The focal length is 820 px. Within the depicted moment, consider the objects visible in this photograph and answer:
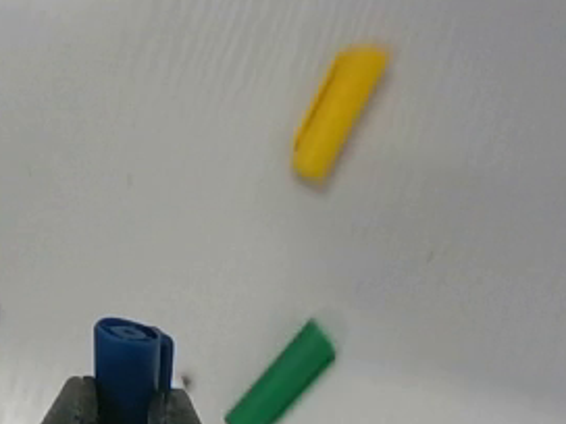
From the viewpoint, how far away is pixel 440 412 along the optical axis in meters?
0.256

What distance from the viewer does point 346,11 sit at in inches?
10.06

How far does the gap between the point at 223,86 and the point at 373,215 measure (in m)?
0.060

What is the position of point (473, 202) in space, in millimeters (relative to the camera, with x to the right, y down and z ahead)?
(56, -2, 257)

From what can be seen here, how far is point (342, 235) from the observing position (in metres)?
0.255

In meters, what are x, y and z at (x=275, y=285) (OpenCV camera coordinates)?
(-0.003, 0.023, 0.253)

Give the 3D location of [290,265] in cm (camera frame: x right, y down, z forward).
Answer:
(0.2, 1.7, 25.4)

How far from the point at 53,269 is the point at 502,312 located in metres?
0.138

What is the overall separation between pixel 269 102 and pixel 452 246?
7.0cm

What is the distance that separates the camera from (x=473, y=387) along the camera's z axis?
0.257m

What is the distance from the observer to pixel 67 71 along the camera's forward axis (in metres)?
0.250

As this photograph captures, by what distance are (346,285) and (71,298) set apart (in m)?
0.085

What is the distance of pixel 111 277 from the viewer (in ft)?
0.821

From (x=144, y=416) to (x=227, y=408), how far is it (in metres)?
0.118

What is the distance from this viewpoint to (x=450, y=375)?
0.841ft

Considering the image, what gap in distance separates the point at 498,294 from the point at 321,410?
64 millimetres

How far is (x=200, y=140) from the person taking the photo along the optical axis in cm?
25.3

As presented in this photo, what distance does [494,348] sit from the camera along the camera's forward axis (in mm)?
257
